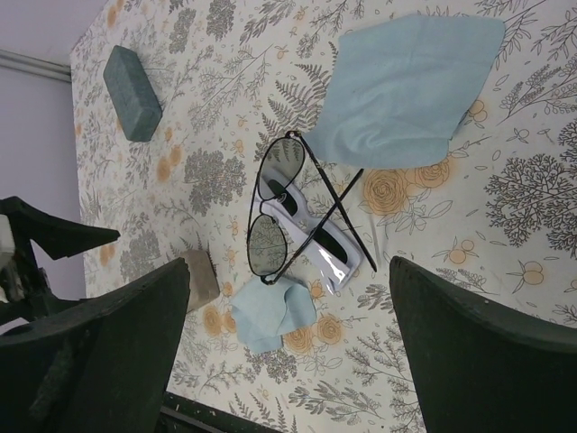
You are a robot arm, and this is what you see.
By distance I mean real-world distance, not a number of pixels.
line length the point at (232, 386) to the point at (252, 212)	21.9 cm
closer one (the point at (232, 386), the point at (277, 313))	The point at (277, 313)
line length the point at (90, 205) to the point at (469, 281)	74.1 cm
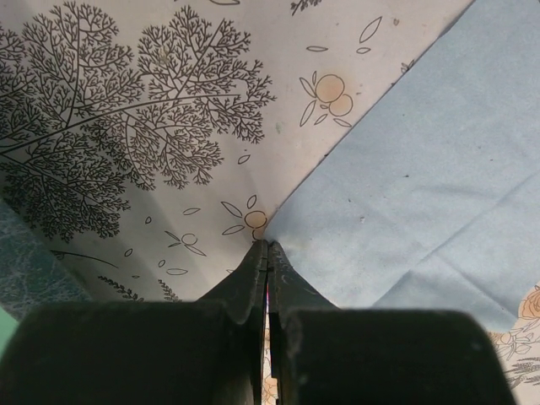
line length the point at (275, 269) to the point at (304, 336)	7.5 cm
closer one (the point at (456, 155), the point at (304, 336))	The point at (304, 336)
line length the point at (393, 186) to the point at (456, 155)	2.7 cm
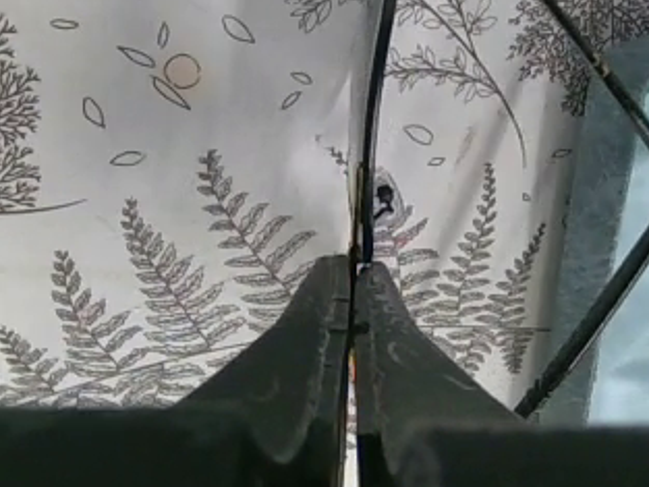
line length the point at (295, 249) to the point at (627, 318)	9.8 cm
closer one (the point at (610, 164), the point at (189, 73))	The point at (189, 73)
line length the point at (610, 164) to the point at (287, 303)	11.4 cm
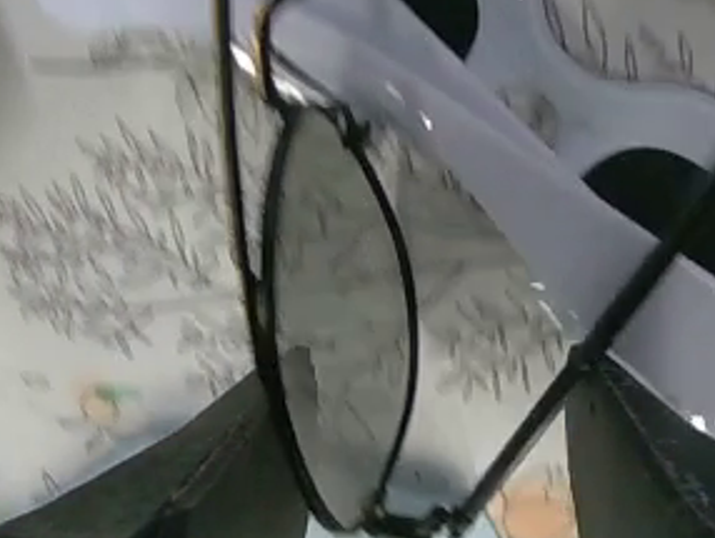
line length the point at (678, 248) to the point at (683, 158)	1.3 cm
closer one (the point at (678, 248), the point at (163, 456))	The point at (163, 456)
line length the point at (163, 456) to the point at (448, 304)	7.4 cm
